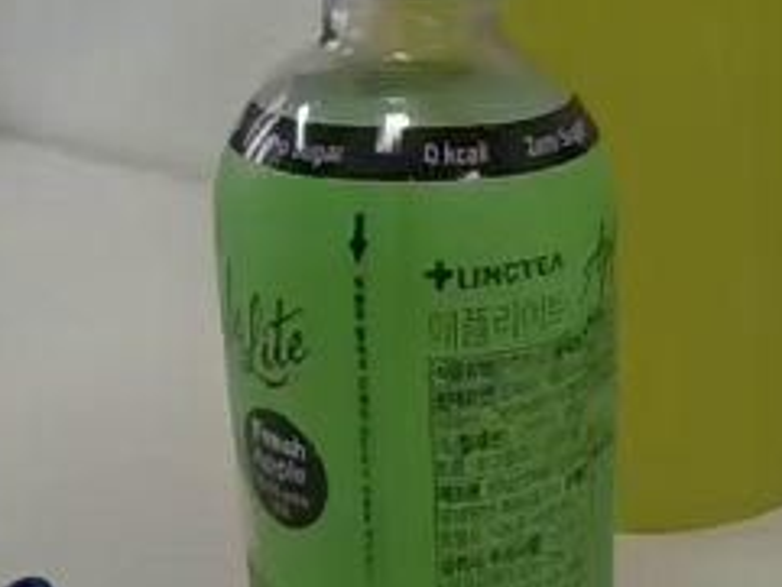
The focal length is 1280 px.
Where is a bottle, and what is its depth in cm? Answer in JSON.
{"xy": [420, 306], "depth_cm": 17.5}
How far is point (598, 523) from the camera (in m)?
0.21
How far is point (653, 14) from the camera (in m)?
0.31
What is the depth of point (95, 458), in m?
0.42
